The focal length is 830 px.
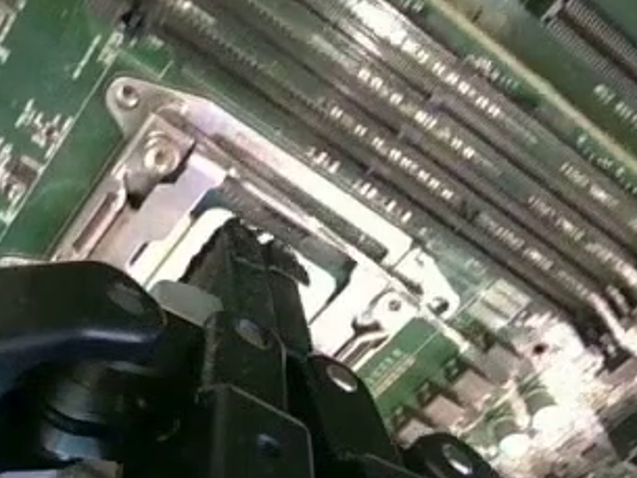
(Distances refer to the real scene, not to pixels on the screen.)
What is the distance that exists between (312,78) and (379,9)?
1.9cm

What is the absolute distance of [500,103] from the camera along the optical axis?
0.632ft

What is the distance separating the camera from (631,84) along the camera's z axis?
0.19 m

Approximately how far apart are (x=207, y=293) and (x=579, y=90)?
10.3cm

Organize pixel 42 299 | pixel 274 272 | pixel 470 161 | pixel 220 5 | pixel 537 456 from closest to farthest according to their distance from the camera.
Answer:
pixel 42 299 → pixel 274 272 → pixel 220 5 → pixel 470 161 → pixel 537 456

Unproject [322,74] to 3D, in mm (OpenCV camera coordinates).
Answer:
(0, -35, 185)

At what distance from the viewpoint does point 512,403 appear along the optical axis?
237 millimetres

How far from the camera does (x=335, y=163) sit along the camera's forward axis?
0.20 m

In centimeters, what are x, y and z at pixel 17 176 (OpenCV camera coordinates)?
(-7.1, -1.5, 19.0)

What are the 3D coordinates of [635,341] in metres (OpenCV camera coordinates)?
(0.074, 0.025, 0.209)

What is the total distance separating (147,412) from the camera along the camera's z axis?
108 millimetres

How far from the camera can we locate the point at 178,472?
0.296ft

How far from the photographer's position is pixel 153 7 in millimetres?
173

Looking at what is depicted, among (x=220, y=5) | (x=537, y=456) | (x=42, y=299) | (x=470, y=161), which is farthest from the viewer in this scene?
(x=537, y=456)

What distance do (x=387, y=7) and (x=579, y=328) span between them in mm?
97

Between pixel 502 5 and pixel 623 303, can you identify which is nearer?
pixel 502 5

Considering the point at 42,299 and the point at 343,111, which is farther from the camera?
the point at 343,111

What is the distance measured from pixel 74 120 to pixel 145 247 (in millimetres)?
34

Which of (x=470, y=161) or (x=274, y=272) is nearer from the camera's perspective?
(x=274, y=272)

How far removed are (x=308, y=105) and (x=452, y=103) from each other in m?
0.03

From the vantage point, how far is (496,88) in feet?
0.63

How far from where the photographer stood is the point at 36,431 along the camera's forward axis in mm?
100

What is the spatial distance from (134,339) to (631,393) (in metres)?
0.18
